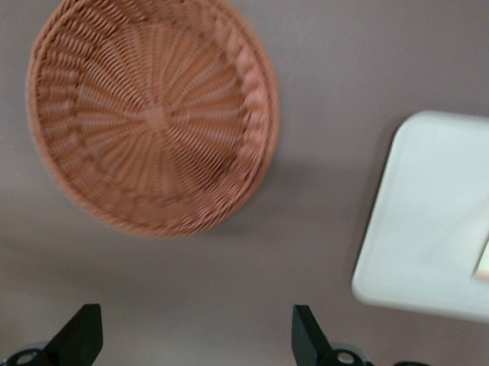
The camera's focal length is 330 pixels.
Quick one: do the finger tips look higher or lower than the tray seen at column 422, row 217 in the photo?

lower

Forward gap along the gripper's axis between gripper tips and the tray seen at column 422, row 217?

26.9 cm

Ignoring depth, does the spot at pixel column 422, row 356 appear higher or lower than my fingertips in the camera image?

lower

